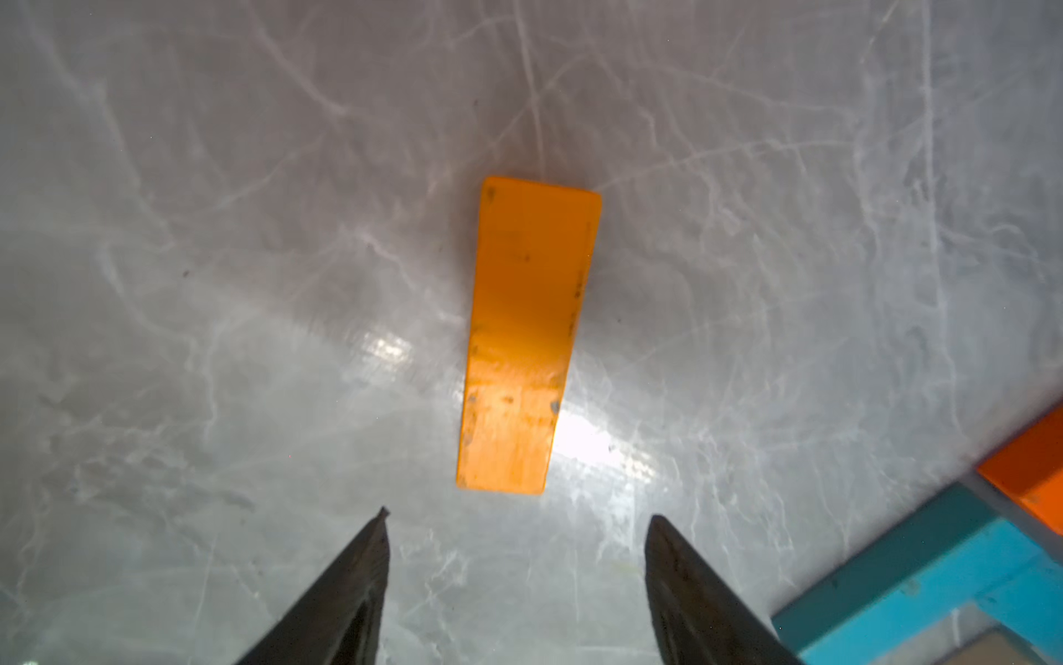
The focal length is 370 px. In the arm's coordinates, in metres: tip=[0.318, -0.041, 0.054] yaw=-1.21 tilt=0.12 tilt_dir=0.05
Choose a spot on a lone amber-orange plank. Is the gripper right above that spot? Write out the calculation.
Lone amber-orange plank: at (526, 339)
Going straight down, the gripper lands at: (517, 477)
Error right in the picture ≈ 0.002 m
Error up in the picture ≈ 0.043 m
Picture right, in the arm's axes = (cos(yaw), sin(yaw)) = (cos(-1.21), sin(-1.21)) = (0.353, -0.936)
Picture up, in the arm's axes = (-sin(yaw), cos(yaw)) = (0.936, 0.353)
Move = error right × picture right + error up × picture up = 0.002 × (0.353, -0.936) + 0.043 × (0.936, 0.353) = (0.041, 0.013) m
Target = tip + move = (0.318, -0.041) + (0.041, 0.013) = (0.359, -0.028) m
Length of the move = √(0.041² + 0.013²) = 0.043 m
Lined up (within 0.02 m)? 0.043 ≥ 0.02, so no
